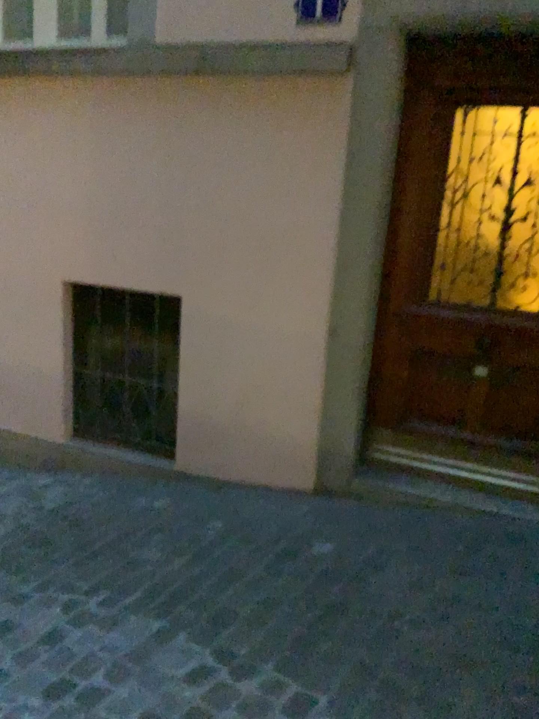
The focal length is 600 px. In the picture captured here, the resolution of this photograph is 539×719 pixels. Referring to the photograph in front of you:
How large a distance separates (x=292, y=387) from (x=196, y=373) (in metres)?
0.53

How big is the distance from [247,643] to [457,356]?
64.6 inches

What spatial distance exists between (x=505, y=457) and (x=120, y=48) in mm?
2733

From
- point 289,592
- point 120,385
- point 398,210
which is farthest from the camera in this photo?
point 120,385

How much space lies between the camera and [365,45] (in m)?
2.55

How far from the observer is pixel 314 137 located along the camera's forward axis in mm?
2723

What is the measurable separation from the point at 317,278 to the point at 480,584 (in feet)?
4.78

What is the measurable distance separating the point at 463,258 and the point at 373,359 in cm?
63

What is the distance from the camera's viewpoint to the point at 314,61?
2646 mm

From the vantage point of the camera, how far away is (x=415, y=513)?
2.71m

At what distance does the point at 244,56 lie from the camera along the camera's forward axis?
9.00 feet

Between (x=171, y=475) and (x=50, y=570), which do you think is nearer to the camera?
(x=50, y=570)

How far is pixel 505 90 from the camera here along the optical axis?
2584mm

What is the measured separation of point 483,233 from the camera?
2.77 meters

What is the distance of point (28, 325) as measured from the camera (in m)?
3.55

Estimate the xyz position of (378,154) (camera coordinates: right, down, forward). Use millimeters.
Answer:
(488, -869, 2664)

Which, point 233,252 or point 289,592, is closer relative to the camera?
point 289,592

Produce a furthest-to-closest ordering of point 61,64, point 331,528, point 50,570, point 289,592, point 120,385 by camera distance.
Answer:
1. point 120,385
2. point 61,64
3. point 331,528
4. point 50,570
5. point 289,592

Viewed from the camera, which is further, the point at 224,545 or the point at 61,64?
the point at 61,64

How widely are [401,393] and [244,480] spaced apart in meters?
0.93

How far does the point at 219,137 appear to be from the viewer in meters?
2.88

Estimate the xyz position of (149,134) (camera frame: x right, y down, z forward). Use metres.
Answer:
(-0.60, -1.08, 3.01)

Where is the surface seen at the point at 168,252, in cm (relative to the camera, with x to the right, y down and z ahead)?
(-51, -51, 309)
